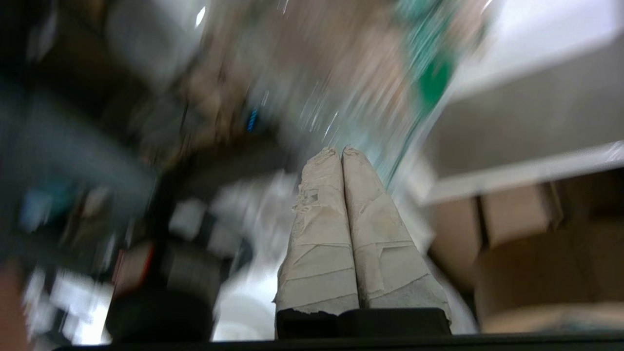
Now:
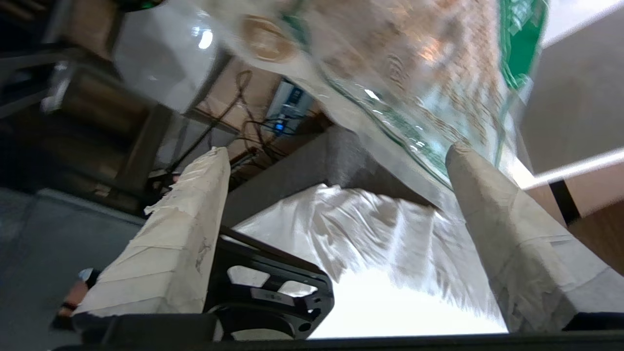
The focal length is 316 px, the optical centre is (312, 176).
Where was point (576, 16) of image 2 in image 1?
[487, 73]
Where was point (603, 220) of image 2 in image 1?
[506, 250]
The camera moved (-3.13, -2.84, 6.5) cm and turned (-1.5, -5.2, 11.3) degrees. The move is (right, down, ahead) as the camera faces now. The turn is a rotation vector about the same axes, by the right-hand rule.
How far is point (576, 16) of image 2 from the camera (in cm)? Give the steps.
In image 1: (487, 73)
Lens distortion: small
With the camera's turn undone = (487, 73) rotated by (1.5, 5.2, -11.3) degrees = (502, 20)
Parallax in x = 502 - 576 = -74 px
Pixels from centre = 502 - 312 = 190 px
Depth = (focal length * move right - pixels from centre * move ahead) / parallax = (316 * (-3.13) - 190 * 6.5) / (-74) = (-989.08 - 1235) / (-74) = -2224.08 / (-74) = 30.1 cm
